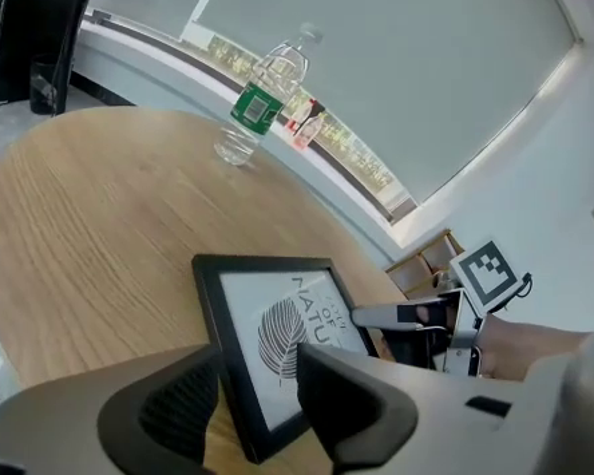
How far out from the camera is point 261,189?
33.0 centimetres

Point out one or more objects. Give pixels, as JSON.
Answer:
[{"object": "clear water bottle", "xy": [261, 105]}]

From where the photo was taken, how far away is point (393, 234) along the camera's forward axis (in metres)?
1.466

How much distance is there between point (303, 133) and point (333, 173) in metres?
0.346

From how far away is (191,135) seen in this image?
295 mm

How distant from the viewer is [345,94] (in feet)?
3.344

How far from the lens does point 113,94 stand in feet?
2.600

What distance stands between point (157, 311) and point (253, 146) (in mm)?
282

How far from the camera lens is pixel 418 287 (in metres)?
1.436

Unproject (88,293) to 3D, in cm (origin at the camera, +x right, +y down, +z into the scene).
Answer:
(-13.2, 3.6, 8.6)

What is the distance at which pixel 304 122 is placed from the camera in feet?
3.580

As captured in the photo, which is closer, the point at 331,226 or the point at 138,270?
the point at 138,270

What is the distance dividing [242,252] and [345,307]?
151mm

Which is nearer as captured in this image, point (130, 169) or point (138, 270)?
point (138, 270)

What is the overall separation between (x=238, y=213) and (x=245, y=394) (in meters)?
0.198

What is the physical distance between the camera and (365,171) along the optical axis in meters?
1.448

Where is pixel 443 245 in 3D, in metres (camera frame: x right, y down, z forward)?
(1.062, 0.048, 1.358)

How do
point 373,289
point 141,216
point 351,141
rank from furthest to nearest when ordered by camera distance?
point 351,141, point 373,289, point 141,216
